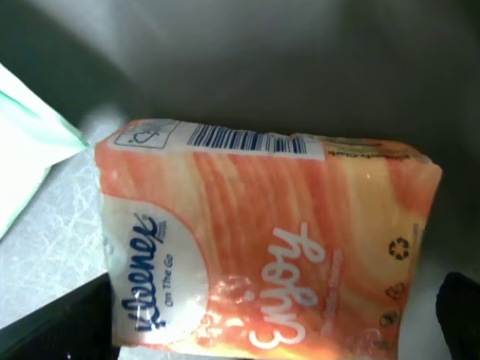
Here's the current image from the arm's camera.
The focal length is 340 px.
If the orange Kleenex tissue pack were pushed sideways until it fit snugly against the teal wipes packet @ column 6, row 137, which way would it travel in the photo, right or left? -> Left.
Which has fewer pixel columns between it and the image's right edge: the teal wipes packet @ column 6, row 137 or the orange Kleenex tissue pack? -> The orange Kleenex tissue pack.
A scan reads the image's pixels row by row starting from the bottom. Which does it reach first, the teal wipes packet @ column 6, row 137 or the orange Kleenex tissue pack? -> The orange Kleenex tissue pack.
